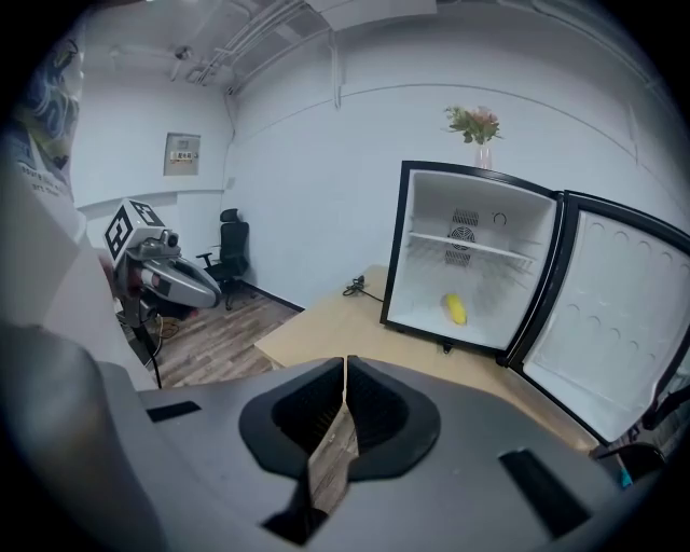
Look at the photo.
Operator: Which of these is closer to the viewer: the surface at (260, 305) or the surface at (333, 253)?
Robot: the surface at (333, 253)
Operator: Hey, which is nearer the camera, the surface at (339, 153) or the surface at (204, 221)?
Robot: the surface at (339, 153)
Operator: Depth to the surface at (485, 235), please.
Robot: 0.45 m
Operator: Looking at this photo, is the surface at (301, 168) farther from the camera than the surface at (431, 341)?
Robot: yep
